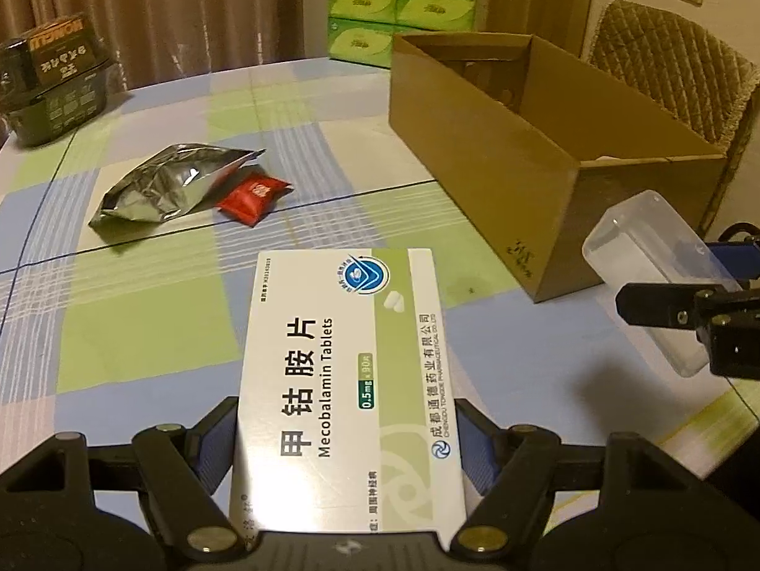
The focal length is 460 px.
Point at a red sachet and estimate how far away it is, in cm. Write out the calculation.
Position in the image: (255, 200)
Edges: (239, 183), (269, 212)
Apparent size = sqrt((269 - 239)^2 + (212 - 183)^2) = 42 px
True size ≈ 4.2 cm
Distance = focal length * true size / apparent size = 460 * 4.2 / 42 = 46.0 cm
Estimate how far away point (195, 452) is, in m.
0.102
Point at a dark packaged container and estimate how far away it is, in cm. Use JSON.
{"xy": [54, 79], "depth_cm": 51.2}
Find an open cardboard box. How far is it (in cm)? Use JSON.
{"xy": [530, 148], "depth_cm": 30.8}
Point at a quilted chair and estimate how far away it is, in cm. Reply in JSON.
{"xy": [672, 73], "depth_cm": 66.9}
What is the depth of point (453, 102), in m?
0.394
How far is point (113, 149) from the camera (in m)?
0.544
